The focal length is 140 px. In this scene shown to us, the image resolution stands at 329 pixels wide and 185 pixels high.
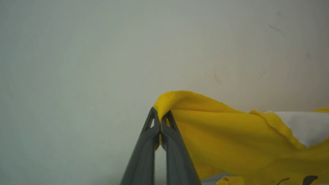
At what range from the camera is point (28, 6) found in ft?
0.950

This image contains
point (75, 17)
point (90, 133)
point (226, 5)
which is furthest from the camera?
point (90, 133)

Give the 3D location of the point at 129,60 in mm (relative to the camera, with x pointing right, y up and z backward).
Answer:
(-80, 74, -312)

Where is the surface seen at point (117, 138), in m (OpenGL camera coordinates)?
(-0.138, -0.138, -0.404)

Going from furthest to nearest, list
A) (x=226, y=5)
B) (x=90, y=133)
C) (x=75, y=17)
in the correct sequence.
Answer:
(x=90, y=133)
(x=75, y=17)
(x=226, y=5)

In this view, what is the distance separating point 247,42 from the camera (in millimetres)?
273

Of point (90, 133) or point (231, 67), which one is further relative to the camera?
point (90, 133)

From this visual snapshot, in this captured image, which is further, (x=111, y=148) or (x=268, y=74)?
(x=111, y=148)

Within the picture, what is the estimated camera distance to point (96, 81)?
340 mm

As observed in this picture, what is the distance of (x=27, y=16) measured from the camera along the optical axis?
298 mm

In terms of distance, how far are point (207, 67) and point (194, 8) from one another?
0.122m

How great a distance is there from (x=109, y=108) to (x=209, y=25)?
0.313 meters

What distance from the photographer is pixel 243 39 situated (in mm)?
271

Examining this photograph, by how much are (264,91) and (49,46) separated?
1.702 ft

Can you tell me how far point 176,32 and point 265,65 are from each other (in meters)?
0.204

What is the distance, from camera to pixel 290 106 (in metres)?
0.312

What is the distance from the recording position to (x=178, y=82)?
320 millimetres

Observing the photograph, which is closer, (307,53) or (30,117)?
(307,53)

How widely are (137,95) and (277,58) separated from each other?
322 millimetres

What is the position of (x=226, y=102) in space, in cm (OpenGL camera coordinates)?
(14.8, -2.4, -32.6)

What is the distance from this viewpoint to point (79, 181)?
20.00 inches

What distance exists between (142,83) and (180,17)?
167mm

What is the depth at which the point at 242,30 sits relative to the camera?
266 mm
